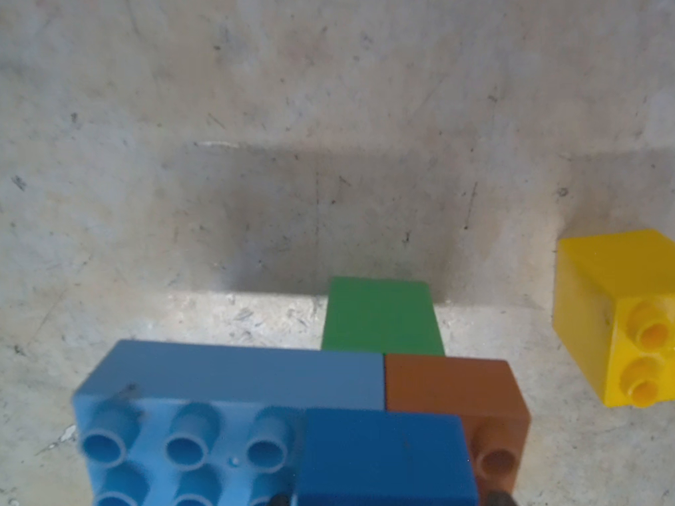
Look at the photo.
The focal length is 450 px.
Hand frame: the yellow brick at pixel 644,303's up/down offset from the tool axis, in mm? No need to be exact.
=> 26 millimeters up
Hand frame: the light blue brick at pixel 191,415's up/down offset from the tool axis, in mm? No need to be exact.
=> 17 millimeters up
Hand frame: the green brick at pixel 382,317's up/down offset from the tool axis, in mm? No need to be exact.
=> 13 millimeters up
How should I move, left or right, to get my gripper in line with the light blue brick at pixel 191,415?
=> left
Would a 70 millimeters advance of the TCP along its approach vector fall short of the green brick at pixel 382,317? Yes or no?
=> no
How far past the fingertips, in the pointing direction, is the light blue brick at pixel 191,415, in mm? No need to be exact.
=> ~6 millimeters
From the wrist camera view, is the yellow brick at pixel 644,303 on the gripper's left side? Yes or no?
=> no
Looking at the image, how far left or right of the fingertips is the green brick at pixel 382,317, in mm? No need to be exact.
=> 5 millimeters to the left
